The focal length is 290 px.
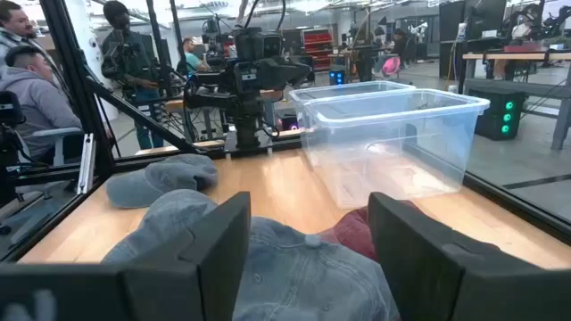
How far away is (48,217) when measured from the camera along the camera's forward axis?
0.52 meters

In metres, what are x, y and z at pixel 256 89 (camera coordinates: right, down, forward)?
(-0.058, -0.141, 0.585)

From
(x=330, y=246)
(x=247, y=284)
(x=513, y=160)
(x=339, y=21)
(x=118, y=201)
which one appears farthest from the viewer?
(x=339, y=21)

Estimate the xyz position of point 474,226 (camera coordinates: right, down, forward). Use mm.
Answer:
(256, 90, 389)

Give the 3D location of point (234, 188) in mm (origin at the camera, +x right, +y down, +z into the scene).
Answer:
(-101, 57, 578)

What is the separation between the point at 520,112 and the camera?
2767 millimetres

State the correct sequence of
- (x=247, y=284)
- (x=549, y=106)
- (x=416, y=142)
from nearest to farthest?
(x=247, y=284)
(x=416, y=142)
(x=549, y=106)

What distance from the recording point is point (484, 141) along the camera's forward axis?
282.3 centimetres

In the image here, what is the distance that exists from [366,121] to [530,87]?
3210 millimetres

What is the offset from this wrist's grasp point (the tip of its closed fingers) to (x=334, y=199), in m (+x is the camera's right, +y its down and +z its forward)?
(0.071, 0.047, 0.376)

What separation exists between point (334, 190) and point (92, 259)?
14.37 inches

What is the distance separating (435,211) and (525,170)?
7.897ft

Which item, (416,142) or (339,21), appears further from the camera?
(339,21)

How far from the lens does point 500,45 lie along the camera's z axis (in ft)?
10.38

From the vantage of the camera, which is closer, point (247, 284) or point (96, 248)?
point (247, 284)

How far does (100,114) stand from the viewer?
2.339 ft

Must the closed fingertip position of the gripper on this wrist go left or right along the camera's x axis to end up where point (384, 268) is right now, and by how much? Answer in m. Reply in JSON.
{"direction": "right", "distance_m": 0.022}

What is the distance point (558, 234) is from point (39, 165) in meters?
1.12

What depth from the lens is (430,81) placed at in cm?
398.7

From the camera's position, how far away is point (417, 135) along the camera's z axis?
41.1 cm

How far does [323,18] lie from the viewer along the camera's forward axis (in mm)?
4157

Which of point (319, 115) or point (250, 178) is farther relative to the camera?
point (250, 178)

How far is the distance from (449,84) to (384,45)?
3.734 ft

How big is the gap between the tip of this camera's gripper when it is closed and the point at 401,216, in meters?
0.03

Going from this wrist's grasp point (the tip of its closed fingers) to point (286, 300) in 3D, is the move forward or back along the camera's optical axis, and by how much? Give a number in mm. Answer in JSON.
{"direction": "forward", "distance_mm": 107}

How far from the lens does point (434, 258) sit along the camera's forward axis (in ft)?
0.23

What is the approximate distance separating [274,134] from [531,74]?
3421 mm
